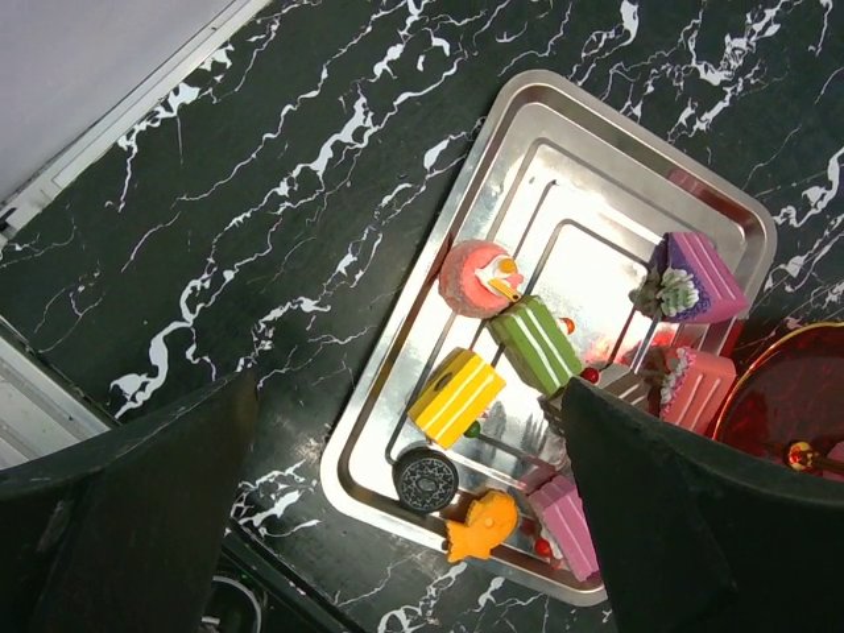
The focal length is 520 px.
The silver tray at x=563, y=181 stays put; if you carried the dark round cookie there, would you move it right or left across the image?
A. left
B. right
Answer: B.
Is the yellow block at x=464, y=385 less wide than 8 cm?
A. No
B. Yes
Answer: B.
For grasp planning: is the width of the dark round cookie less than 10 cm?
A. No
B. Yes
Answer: B.
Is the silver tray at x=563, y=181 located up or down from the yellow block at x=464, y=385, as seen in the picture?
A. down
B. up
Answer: B.
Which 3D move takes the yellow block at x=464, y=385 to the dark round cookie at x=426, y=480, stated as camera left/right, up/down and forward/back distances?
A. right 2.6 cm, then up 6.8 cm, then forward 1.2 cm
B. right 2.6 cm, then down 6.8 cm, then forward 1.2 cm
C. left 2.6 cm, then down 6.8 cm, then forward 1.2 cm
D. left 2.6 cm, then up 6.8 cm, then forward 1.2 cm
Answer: C.
